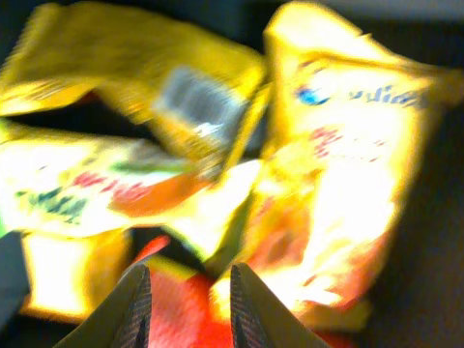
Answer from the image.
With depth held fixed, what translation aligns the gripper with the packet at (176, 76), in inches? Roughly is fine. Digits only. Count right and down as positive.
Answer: [+0, -2]
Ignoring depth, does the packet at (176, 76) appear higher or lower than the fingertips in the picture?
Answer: higher
